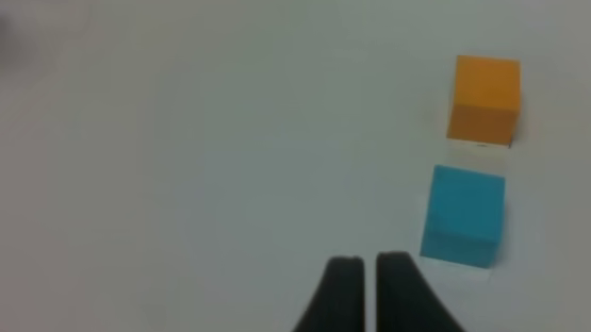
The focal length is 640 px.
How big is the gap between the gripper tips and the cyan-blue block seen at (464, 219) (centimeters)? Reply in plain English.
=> The cyan-blue block seen at (464, 219) is located 24.0 cm from the end effector's fingertips.
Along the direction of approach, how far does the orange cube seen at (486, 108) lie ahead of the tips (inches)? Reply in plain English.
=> Ignoring sideways offset, the orange cube seen at (486, 108) is ahead of the fingertips along the tool axis by 10.6 in.
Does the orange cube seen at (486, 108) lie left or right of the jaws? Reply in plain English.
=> Compared with the jaws, the orange cube seen at (486, 108) is off to the right.
